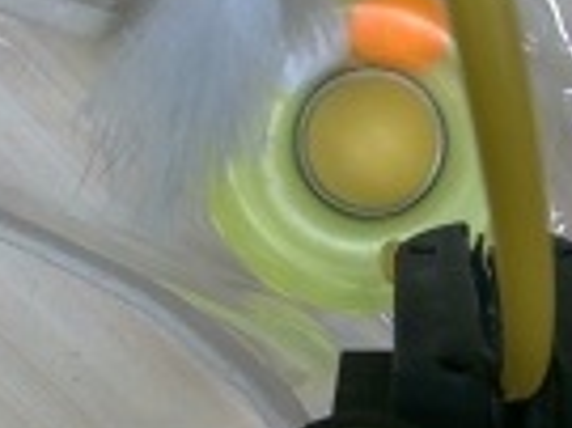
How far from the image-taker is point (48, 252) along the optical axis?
1.056 ft

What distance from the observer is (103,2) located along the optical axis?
0.967 ft

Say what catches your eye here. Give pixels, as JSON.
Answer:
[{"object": "thin yellow rod", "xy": [489, 57]}, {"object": "toy", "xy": [358, 171]}, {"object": "white feathery tuft", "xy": [197, 36]}]

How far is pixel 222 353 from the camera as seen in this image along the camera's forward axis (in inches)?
13.02

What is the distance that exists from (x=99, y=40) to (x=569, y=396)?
0.260 metres

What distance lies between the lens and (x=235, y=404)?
1.095ft

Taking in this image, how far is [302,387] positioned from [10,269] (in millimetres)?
108

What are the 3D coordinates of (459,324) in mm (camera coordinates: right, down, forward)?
(17, 11, 89)

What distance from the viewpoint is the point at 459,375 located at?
80mm

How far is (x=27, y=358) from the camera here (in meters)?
0.330

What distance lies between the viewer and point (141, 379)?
33.2cm

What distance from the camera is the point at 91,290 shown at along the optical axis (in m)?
0.325

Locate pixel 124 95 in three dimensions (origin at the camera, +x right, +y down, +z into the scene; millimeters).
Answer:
(-52, -39, 314)

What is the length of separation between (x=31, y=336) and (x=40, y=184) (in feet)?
0.174
